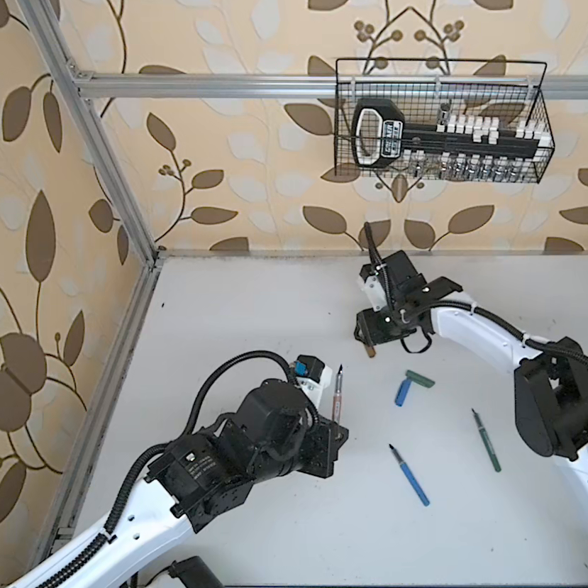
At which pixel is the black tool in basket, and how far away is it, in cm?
(381, 134), 84.6 cm
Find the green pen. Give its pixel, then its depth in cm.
(498, 467), 89.9 cm
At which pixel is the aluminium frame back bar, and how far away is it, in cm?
(84, 85), 93.0 cm
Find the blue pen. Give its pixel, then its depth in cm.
(411, 476), 88.9 cm
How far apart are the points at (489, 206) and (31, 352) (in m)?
0.929
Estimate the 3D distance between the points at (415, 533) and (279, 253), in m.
0.702
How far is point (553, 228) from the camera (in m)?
1.193
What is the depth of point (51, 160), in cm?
91.9
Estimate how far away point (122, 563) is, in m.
0.456
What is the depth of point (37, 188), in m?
0.866
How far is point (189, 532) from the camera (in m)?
0.502
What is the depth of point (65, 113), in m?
0.948
